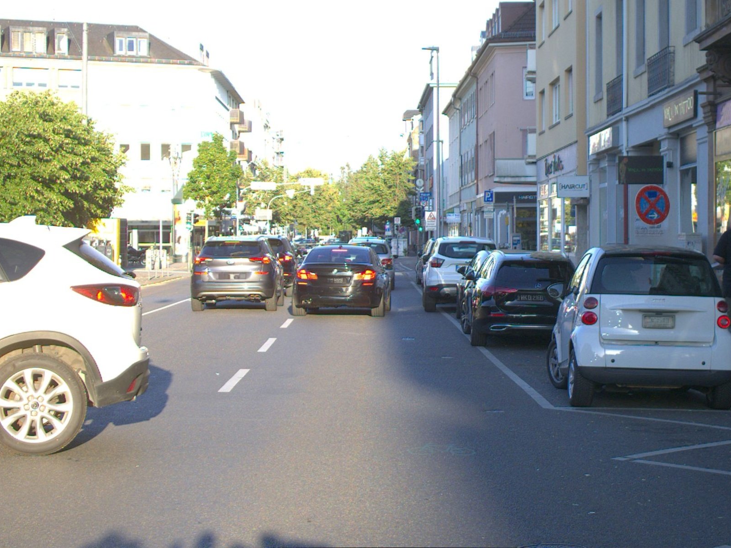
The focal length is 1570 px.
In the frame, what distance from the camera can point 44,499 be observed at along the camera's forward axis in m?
9.64

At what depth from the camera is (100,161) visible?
6568cm

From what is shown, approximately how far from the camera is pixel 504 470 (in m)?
10.9

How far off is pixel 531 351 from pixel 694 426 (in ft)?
29.5

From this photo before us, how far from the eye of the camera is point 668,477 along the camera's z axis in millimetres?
10651

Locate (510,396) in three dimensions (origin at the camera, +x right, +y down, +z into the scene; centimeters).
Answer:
(152, 128, 1638)

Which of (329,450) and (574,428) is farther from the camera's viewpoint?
(574,428)

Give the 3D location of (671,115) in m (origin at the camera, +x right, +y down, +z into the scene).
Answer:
(6.63, -3.40, 33.80)

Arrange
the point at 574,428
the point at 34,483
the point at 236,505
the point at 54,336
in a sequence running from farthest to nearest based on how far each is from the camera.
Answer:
the point at 574,428 > the point at 54,336 > the point at 34,483 > the point at 236,505

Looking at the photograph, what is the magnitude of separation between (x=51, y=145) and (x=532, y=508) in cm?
5207

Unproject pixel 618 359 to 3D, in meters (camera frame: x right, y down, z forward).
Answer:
(2.38, 0.79, 14.68)

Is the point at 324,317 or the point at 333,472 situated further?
the point at 324,317

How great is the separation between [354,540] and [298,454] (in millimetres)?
3305

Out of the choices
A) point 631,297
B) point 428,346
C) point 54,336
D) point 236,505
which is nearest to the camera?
point 236,505

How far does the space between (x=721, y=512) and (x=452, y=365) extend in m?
11.1

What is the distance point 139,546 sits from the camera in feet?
26.5

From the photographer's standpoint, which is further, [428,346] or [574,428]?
[428,346]

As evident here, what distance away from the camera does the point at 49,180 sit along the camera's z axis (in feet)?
194

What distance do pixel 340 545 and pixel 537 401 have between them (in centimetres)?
807

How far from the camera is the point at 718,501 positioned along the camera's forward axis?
9.73m

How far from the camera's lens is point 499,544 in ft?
26.8

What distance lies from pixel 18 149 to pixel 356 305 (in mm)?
31182

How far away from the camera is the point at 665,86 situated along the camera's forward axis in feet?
111
